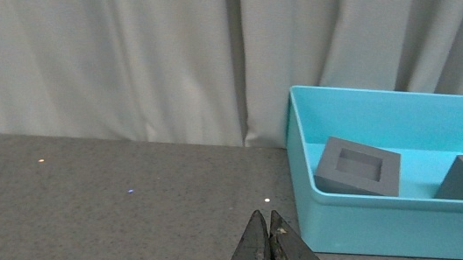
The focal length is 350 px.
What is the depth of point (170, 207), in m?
0.457
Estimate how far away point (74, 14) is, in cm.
46.5
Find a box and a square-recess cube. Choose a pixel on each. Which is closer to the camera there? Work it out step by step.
Box: pixel (442, 220), depth: about 35.2 cm
Square-recess cube: pixel (352, 167), depth: about 41.8 cm
Compare the depths: 35.2 < 41.8
Answer: box
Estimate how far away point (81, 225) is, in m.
0.426
